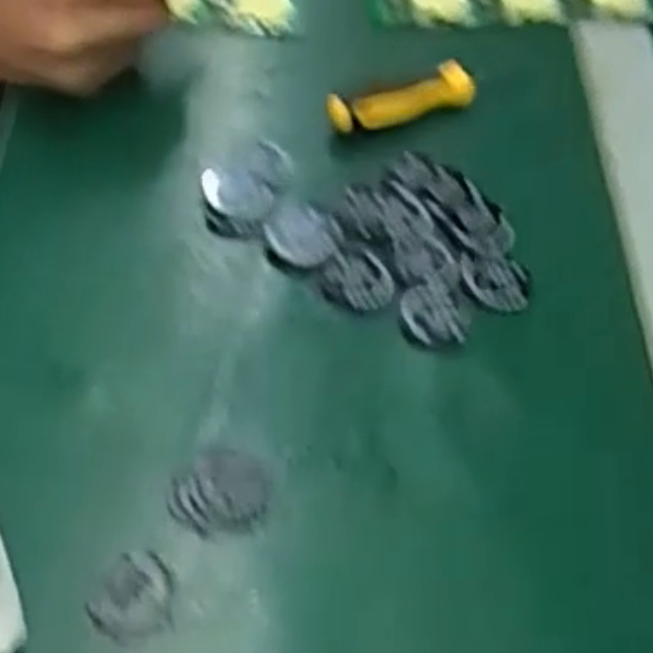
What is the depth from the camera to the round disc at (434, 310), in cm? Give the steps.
Edges: (398, 318), (470, 318)
Actual span parallel to the image plane ≈ 3.1 cm
Span in pixels = 470 − 398 = 72 px
Focal length ≈ 1050 px
Distance = focal length × actual span ÷ span in pixels = 1050 × 3.1 ÷ 72 = 45.2 cm
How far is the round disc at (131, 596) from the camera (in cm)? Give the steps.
Edges: (131, 551), (131, 644)
Actual span parallel to the image plane ≈ 3.3 cm
Span in pixels = 644 − 551 = 93 px
Distance = focal length × actual span ÷ span in pixels = 1050 × 3.3 ÷ 93 = 37.3 cm
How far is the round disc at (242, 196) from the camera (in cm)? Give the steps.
Edges: (201, 196), (275, 196)
Actual span parallel to the image plane ≈ 3.5 cm
Span in pixels = 275 − 201 = 74 px
Distance = focal length × actual span ÷ span in pixels = 1050 × 3.5 ÷ 74 = 49.7 cm
